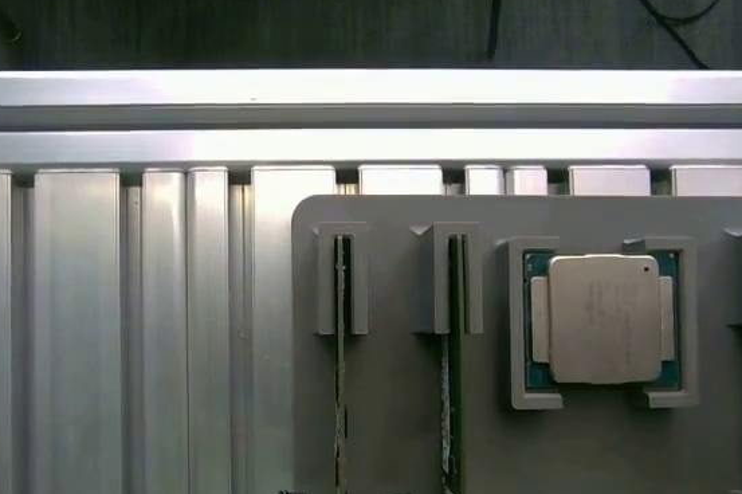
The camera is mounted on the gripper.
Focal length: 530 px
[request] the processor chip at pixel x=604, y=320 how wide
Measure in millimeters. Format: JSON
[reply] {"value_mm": 38}
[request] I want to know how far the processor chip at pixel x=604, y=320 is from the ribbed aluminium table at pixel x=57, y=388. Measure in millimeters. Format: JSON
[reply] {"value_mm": 192}
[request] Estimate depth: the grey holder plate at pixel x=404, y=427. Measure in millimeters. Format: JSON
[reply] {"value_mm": 185}
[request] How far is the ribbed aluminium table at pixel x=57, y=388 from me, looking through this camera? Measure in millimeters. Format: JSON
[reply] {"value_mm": 190}
